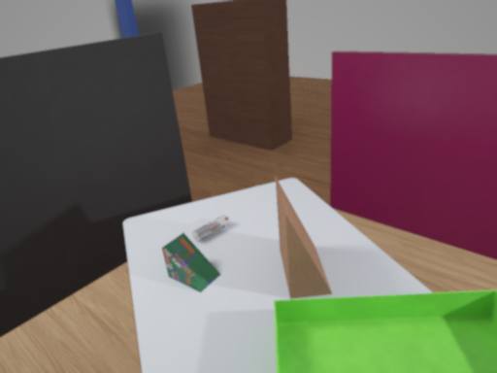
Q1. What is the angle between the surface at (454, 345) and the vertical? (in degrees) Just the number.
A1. 90

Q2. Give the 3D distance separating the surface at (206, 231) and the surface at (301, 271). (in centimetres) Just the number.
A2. 21.5

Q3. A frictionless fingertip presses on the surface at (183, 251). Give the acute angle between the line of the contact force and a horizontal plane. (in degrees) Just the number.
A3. 51

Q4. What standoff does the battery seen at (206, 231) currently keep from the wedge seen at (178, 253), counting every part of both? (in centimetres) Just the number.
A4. 4.6

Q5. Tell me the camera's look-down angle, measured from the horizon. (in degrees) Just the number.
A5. 27

